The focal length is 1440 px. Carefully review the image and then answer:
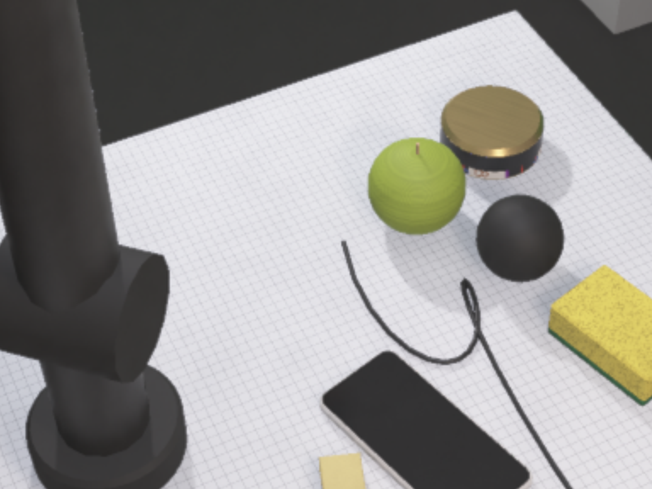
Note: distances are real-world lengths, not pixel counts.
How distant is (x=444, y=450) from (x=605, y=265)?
0.636 feet

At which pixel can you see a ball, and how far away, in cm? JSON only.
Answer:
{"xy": [520, 238], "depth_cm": 105.4}

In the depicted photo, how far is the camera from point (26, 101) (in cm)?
73.0

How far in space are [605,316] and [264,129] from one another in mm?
348

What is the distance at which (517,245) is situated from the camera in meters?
1.05

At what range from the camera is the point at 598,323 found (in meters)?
1.03

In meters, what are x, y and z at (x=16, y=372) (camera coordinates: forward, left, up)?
(1.055, 0.227, -0.094)

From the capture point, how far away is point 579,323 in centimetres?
103.2

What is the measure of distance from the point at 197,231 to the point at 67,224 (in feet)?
1.14

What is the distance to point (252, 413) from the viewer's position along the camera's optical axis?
1026 mm

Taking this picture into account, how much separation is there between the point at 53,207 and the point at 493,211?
395 mm

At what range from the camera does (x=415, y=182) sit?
3.560 ft

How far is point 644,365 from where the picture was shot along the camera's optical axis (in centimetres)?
100.6

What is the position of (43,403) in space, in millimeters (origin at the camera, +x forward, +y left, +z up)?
(994, 194, -109)

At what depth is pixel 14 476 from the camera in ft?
3.27

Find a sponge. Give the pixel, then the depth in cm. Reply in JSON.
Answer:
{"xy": [623, 335], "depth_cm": 102.4}

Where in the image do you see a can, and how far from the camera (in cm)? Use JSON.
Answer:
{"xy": [493, 131], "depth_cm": 116.3}
